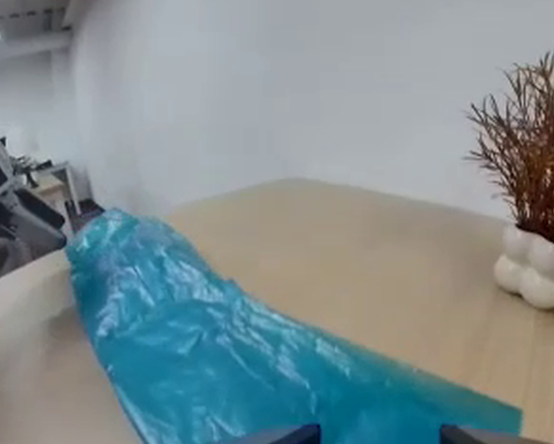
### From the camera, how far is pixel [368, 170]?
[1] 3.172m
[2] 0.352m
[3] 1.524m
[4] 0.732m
[4]

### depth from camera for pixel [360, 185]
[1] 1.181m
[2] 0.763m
[2]

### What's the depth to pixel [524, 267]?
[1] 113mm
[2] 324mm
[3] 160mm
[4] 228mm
[4]

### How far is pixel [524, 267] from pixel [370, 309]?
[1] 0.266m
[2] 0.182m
[2]

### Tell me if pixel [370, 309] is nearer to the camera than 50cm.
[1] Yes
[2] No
[1]

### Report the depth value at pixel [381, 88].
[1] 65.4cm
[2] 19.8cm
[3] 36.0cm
[1]

